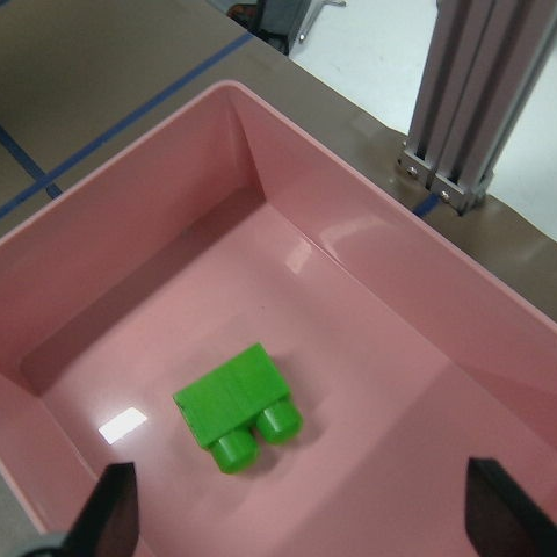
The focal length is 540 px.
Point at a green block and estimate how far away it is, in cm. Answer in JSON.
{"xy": [241, 395], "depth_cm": 32.3}
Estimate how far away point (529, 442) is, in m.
0.329
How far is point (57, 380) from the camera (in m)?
0.377
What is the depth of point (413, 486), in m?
0.325
